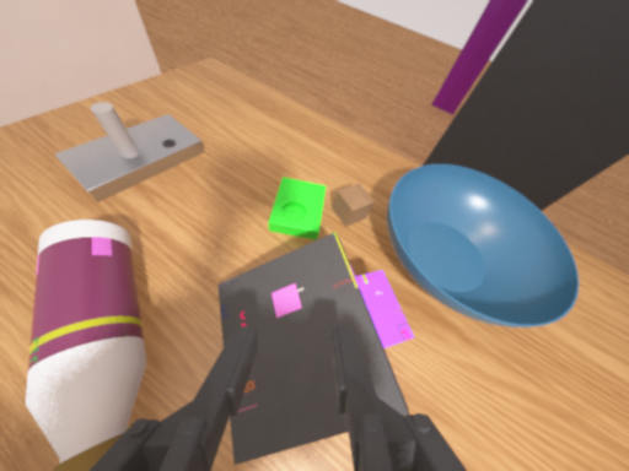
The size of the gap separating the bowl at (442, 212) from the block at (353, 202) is 15 mm.
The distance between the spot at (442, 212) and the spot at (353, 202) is 120 mm.
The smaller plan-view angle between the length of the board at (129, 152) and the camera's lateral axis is 49 deg.
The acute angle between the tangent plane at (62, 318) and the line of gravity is 89 deg.
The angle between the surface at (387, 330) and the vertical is 90 deg.
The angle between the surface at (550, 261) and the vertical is 24 deg.
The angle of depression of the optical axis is 57 deg.
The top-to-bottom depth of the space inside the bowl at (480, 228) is 51 mm.
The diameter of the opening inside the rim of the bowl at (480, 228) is 167 mm.
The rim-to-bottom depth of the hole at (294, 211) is 5 mm.
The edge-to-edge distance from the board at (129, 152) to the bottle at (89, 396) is 67 mm.
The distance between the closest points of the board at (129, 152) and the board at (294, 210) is 108 mm.
